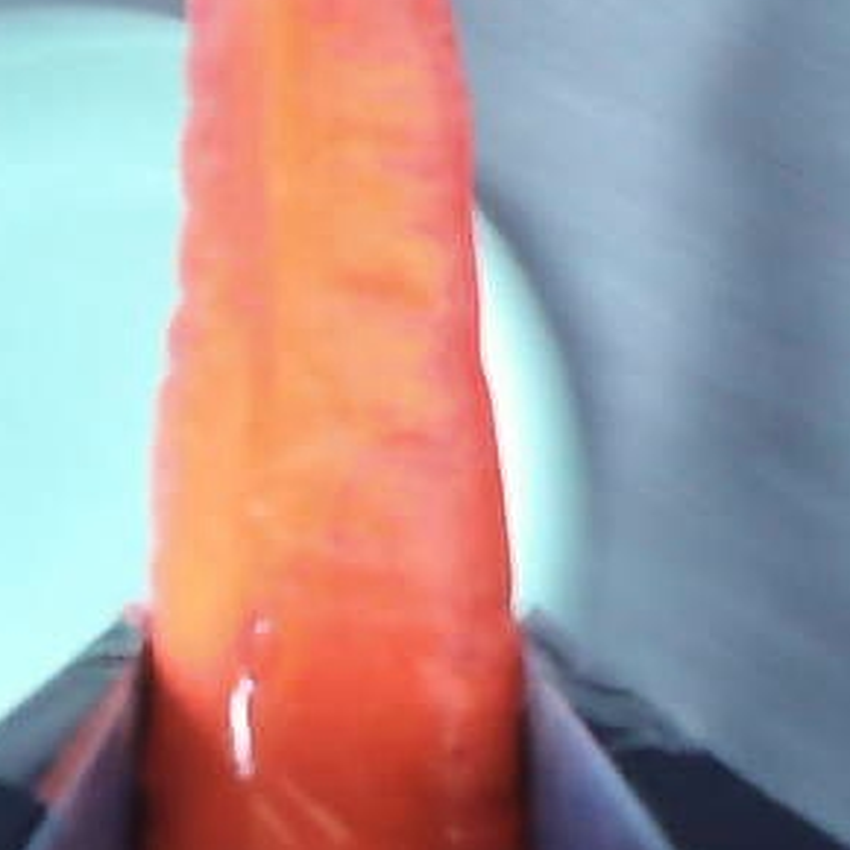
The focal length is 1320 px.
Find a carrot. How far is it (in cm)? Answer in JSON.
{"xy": [332, 640], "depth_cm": 11.5}
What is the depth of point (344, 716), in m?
0.11
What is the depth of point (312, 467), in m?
0.12
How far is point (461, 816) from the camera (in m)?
0.11
